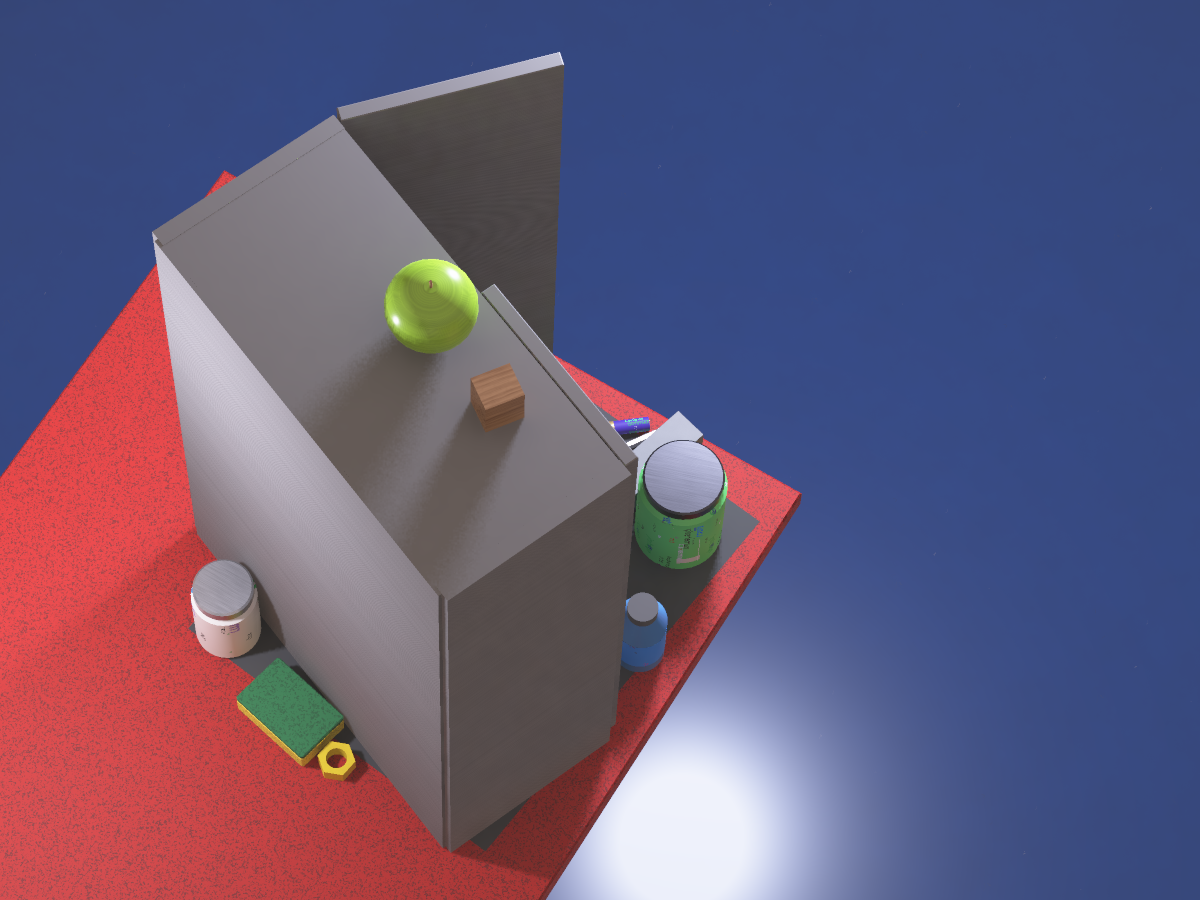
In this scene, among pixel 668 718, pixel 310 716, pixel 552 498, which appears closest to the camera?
pixel 552 498

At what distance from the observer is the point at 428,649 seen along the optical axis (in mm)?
3735

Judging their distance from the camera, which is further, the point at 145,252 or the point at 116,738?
the point at 145,252

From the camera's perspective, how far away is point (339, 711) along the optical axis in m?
4.21

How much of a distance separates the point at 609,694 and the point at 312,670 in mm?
307

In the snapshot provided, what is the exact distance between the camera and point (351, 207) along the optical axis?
373.7cm

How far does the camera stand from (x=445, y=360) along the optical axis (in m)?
3.68

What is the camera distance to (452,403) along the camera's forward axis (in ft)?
12.02

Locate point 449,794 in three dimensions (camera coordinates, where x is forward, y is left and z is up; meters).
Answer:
(4.024, 0.139, -0.318)

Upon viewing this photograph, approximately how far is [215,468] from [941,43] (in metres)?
1.70

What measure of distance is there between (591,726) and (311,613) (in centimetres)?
29.7

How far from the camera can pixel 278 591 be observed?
4.13m

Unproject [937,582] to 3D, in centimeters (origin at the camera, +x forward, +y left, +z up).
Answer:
(516.3, -40.0, -15.7)

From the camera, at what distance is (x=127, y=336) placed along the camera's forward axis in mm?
4388

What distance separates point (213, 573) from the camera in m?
4.17

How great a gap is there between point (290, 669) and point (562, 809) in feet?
0.97

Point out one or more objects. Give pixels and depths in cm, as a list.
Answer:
- battery [631,425]: 434.7 cm
- nut [334,750]: 420.1 cm

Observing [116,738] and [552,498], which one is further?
[116,738]
